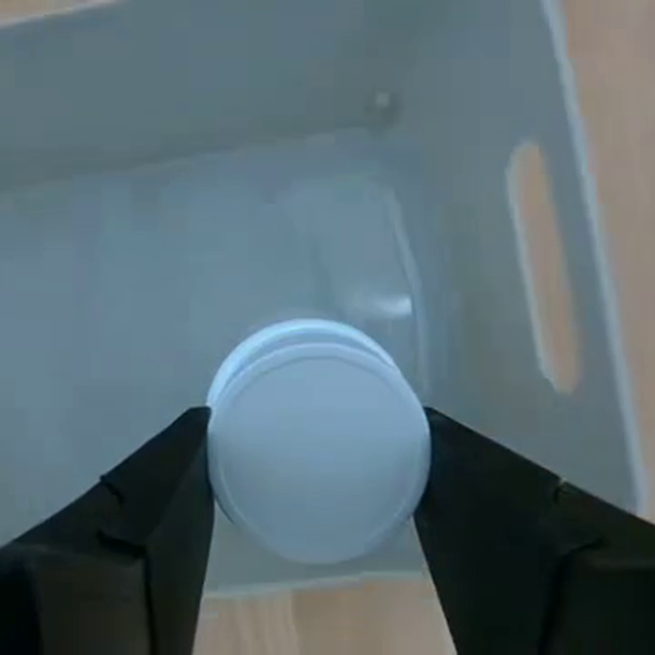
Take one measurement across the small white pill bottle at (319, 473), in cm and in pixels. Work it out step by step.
Real size ≈ 4.0 cm
Edge pixels: (314, 318), (323, 562)
Size in the image = √((323 - 314)² + (562 - 318)²) = 244 px
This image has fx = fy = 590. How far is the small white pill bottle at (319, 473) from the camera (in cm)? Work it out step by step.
Distance from the camera = focal length · real size / size in the image = 590 · 4.0 / 244 = 9.7 cm
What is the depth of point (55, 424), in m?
0.20
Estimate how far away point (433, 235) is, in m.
0.20
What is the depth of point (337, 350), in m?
0.09
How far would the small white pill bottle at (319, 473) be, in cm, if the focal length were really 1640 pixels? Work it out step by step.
Distance from the camera = focal length · real size / size in the image = 1640 · 4.0 / 244 = 26.9 cm
